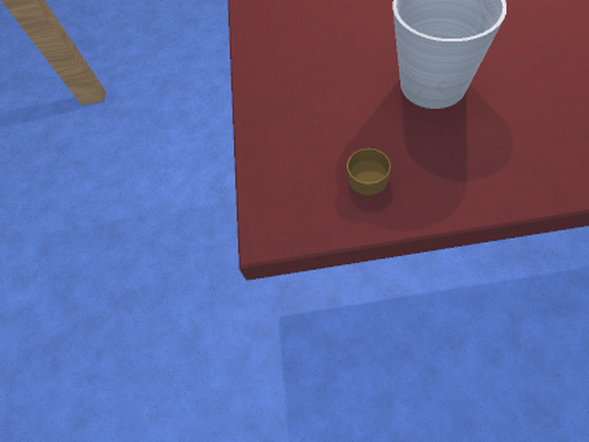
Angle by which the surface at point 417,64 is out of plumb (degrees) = 9
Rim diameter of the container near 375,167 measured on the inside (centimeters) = 3.3
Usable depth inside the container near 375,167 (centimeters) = 1.5
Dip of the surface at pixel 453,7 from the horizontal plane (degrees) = 81
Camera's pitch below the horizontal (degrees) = 61
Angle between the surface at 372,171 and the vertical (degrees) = 90
